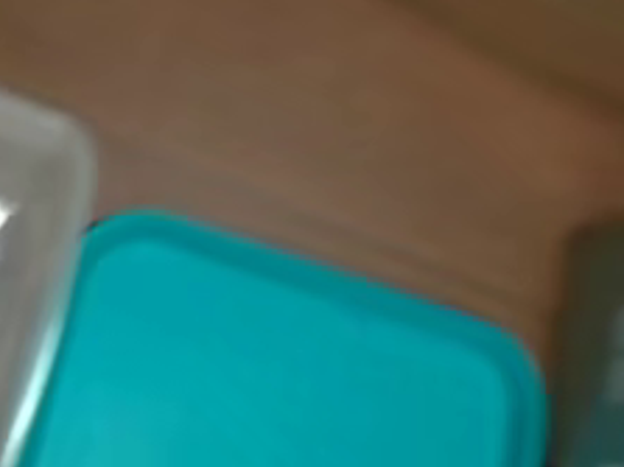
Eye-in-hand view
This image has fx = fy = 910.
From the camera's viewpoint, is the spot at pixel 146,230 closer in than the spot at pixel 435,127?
Yes
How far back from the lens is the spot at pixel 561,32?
24.1 in
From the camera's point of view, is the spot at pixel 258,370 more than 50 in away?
No
